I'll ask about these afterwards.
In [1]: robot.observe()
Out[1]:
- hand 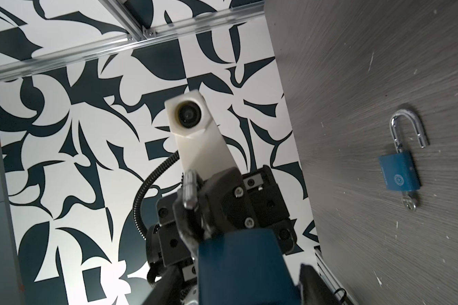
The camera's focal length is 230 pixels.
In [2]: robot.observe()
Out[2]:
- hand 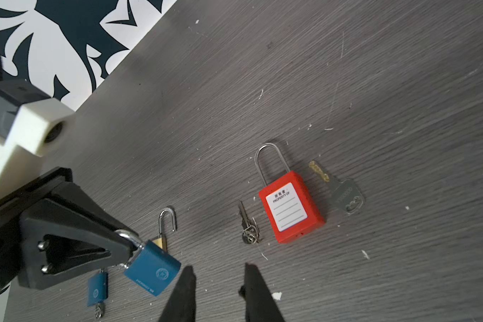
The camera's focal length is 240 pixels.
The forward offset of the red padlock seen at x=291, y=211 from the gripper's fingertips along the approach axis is 9 cm.
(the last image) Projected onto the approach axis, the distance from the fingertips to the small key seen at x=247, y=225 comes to 12 cm.
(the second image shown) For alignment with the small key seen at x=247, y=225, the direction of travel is right.
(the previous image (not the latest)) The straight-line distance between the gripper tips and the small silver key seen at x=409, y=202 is 21 cm.
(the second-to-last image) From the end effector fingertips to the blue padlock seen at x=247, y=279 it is 1 cm.
